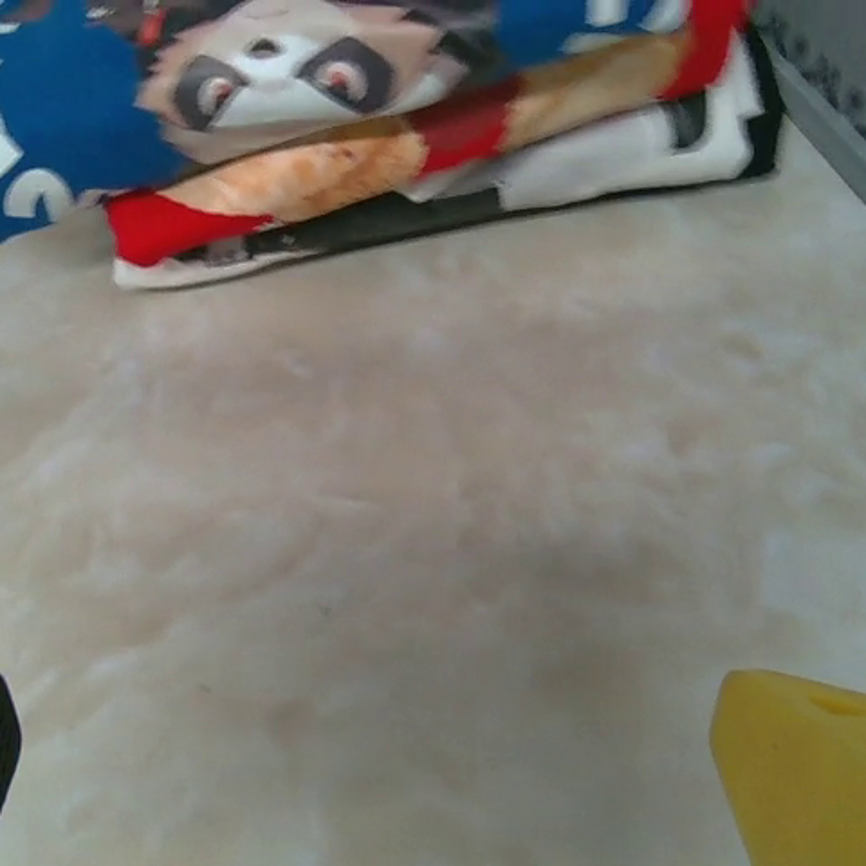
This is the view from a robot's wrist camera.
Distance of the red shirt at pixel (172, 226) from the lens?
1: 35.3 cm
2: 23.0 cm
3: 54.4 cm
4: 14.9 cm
2: 23.0 cm
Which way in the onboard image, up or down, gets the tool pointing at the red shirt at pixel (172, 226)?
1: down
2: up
2: up
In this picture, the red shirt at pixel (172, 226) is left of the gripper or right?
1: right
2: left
2: left
